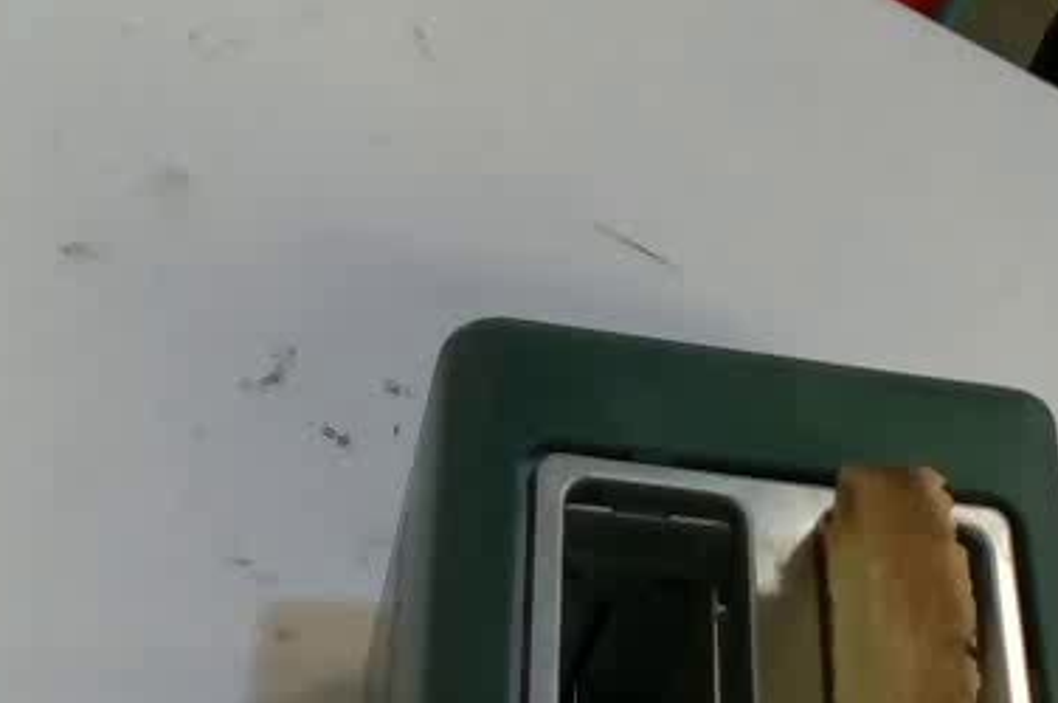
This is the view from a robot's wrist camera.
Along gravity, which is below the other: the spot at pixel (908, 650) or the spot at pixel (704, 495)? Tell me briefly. The spot at pixel (704, 495) is lower.
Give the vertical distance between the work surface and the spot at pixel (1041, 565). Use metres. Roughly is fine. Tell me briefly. Its height is 0.16 m.
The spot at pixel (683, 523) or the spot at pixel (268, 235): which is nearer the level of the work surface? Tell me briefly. The spot at pixel (268, 235) is lower.
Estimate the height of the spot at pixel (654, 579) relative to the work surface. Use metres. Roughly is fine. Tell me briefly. It's 0.13 m up.
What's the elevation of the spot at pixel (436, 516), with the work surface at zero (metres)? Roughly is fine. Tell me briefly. It's 0.15 m up.
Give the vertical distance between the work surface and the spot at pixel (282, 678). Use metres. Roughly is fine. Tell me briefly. Its height is 0.00 m.
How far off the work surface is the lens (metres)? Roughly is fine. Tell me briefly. It's 0.42 m up.
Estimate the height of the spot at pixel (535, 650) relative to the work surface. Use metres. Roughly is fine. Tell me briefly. It's 0.16 m up.
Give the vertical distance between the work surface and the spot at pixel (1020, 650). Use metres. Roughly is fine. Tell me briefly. Its height is 0.16 m.
